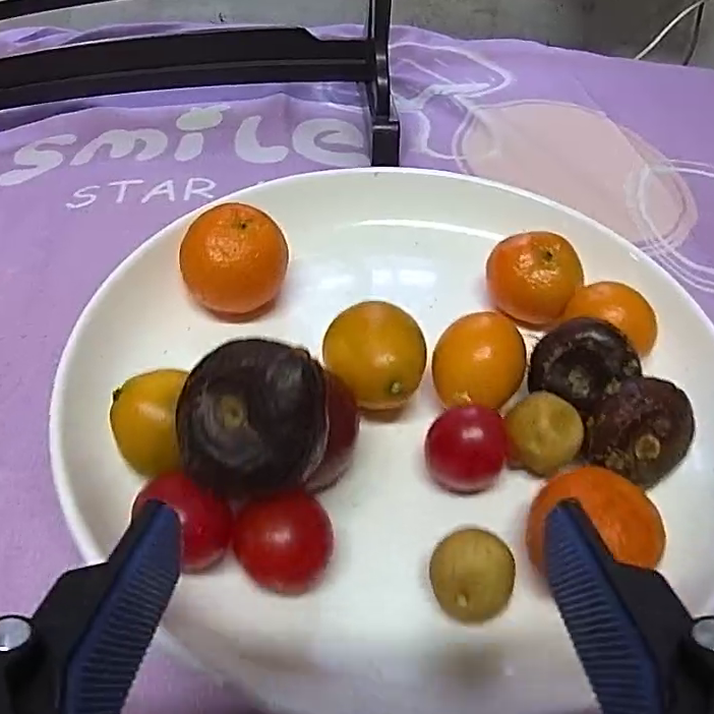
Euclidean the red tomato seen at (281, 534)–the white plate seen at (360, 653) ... 0.043 metres
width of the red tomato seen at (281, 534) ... 0.028 metres
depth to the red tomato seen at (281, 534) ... 0.169 metres
